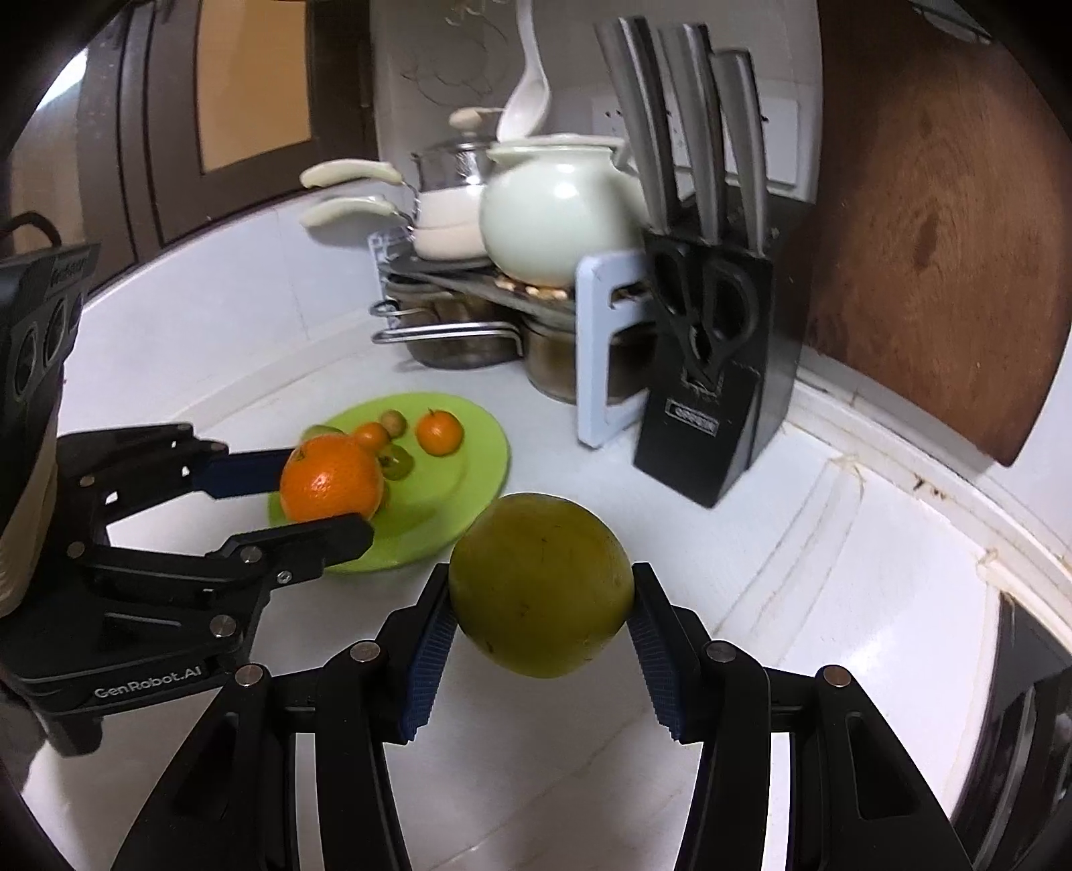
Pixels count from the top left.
<question>What gripper opening do I need for the yellow-green fruit at (541, 579)?</question>
<answer>0.044 metres</answer>
<question>Measure the straight-line distance from the yellow-green fruit at (541, 579) to the orange at (329, 476).</question>
<answer>0.085 metres</answer>
<question>Of the green plate at (433, 506) and the yellow-green fruit at (541, 579), which lies nearer to the camera?</question>
<answer>The yellow-green fruit</answer>
